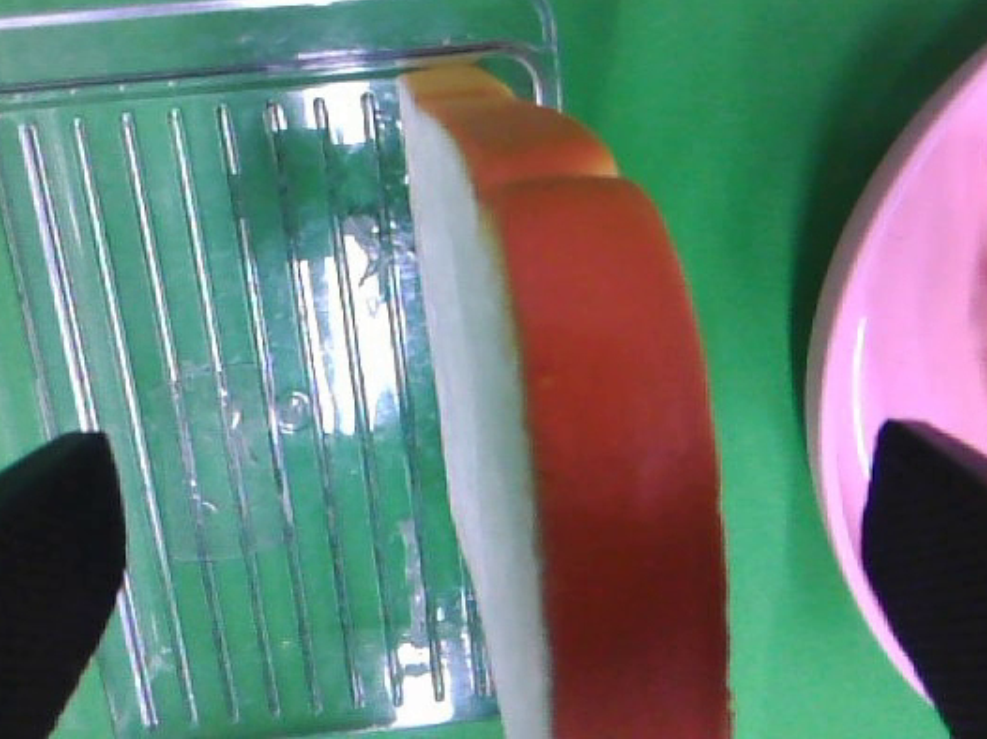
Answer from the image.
How far forward must the end effector still travel before its fingertips draw even with the plate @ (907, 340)? Answer in m.

0.102 m

Give the lateral move that would center the gripper on the plate. Answer in m.

0.102 m right

